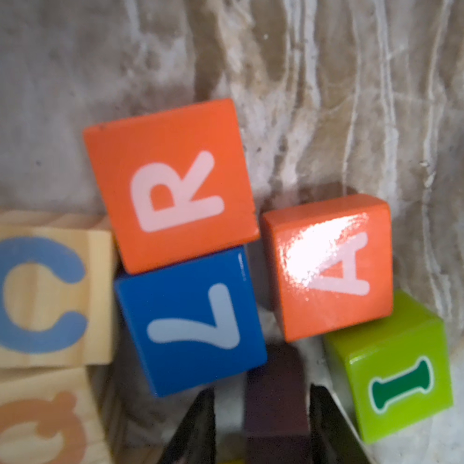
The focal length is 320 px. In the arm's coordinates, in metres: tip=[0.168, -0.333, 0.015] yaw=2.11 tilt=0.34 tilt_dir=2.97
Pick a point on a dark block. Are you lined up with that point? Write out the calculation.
Dark block: at (277, 456)
Where the gripper would land: (264, 403)
Gap right in the picture ≈ -0.002 m
Gap up in the picture ≈ 0.005 m (measured in the arm's xy plane; from this camera angle, the point appears below the landing spot)
Picture right, in the arm's axes = (cos(yaw), sin(yaw)) = (cos(2.11), sin(2.11)) = (-0.513, 0.858)
Picture up, in the arm's axes = (-sin(yaw), cos(yaw)) = (-0.858, -0.513)
Move = gap right × picture right + gap up × picture up = -0.002 × (-0.513, 0.858) + 0.005 × (-0.858, -0.513) = (-0.003, -0.004) m
New position = tip + move = (0.168, -0.333) + (-0.003, -0.004) = (0.165, -0.337) m
Length of the move = √((-0.003)² + (-0.004)²) = 0.005 m
Lined up (within 0.02 m)? 0.005 < 0.02, so yes
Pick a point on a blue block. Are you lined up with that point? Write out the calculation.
Blue block: at (190, 304)
Where the gripper would land: (264, 403)
Gap right in the picture ≈ -0.020 m
Gap up in the picture ≈ 0.038 m
Picture right, in the arm's axes = (cos(yaw), sin(yaw)) = (cos(2.11), sin(2.11)) = (-0.513, 0.858)
Picture up, in the arm's axes = (-sin(yaw), cos(yaw)) = (-0.858, -0.513)
Move = gap right × picture right + gap up × picture up = -0.020 × (-0.513, 0.858) + 0.038 × (-0.858, -0.513) = (-0.022, -0.037) m
New position = tip + move = (0.168, -0.333) + (-0.022, -0.037) = (0.146, -0.370) m
Length of the move = √((-0.022)² + (-0.037)²) = 0.043 m
Lined up (within 0.02 m)? 0.043 ≥ 0.02, so no
